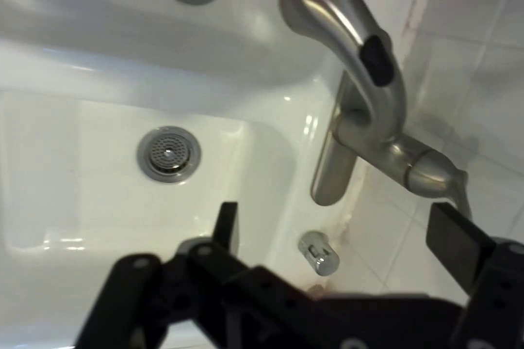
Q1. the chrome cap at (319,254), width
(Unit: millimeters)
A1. About 42 millimeters

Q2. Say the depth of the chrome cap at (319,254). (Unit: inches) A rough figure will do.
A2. About 21 inches

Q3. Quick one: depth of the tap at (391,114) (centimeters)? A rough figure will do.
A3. About 31 centimeters

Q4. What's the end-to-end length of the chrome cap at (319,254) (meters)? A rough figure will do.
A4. About 0.08 meters

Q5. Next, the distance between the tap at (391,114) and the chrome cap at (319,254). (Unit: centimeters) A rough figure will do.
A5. About 29 centimeters

